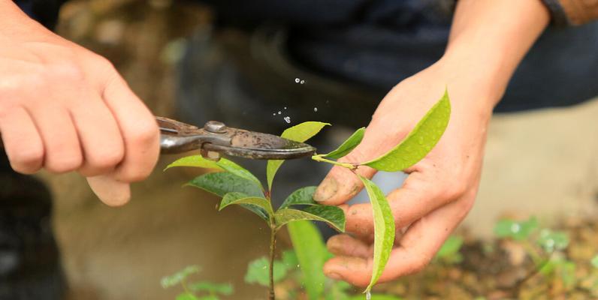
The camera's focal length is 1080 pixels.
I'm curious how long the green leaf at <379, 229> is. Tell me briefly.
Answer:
I'd say 2.4 in.
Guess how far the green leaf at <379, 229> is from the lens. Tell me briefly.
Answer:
25.0 in.
